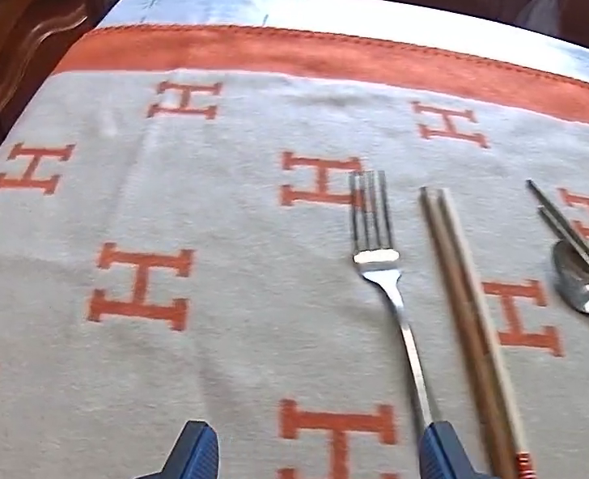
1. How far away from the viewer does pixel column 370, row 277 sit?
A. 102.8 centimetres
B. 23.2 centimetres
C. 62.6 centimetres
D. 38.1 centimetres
B
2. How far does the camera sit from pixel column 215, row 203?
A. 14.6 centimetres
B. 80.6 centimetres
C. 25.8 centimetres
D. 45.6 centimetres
C
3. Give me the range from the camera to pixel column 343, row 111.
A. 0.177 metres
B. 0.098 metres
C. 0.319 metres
C
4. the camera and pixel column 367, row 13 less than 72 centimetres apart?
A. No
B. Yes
B
